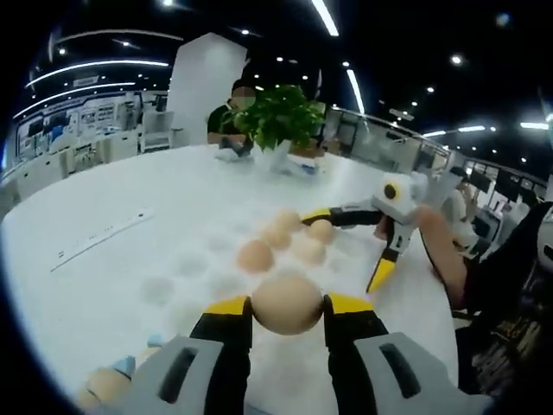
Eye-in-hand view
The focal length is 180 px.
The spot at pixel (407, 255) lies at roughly 328 mm from the camera.
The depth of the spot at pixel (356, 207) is 298 mm.
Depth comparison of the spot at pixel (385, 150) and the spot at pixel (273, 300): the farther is the spot at pixel (385, 150).
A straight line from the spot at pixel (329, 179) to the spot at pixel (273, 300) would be 719 mm long.
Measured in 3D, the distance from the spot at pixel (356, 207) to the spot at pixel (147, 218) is 387 mm.
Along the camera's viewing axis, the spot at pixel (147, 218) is 280 mm out.
